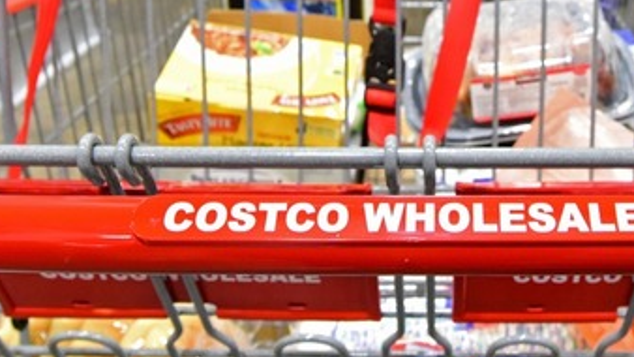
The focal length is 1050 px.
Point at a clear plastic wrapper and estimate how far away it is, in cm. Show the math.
Pixel: (529, 62)
Opposite edges: (407, 83), (625, 47)
Size in pixels = sqrt((625 - 407)^2 + (83 - 47)^2) = 221 px
True size: about 23.3 cm
Depth = focal length * true size / size in pixels = 1050 * 23.3 / 221 = 110.7 cm
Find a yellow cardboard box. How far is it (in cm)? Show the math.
Pixel: (261, 81)
Opposite edges: (154, 96), (361, 68)
Size in pixels = sqrt((361 - 154)^2 + (96 - 68)^2) = 209 px
True size: about 21.2 cm
Depth = focal length * true size / size in pixels = 1050 * 21.2 / 209 = 106.5 cm
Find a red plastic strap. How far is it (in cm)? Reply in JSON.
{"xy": [44, 17], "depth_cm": 83.0}
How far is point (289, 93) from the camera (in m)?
1.068
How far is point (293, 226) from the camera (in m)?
0.507
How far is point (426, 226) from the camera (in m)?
0.505
